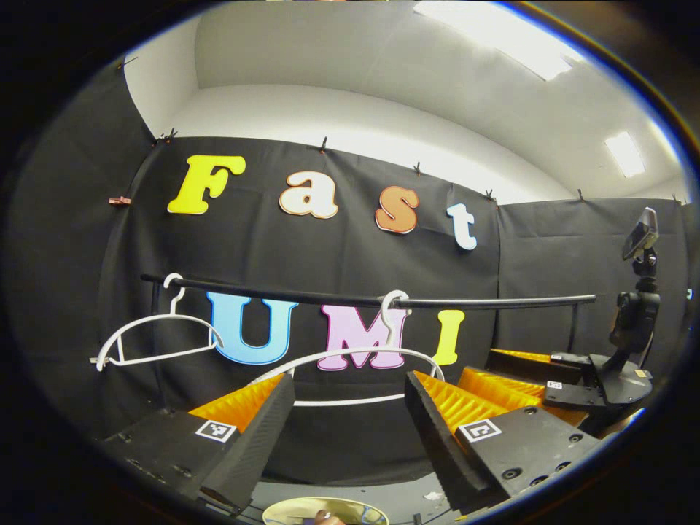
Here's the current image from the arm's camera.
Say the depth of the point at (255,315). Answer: Around 72.2 cm
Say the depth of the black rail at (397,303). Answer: Around 32.0 cm
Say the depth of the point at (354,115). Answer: Around 152.9 cm
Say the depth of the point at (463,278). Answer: Around 97.5 cm
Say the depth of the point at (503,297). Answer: Around 94.8 cm
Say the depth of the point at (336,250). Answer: Around 90.1 cm
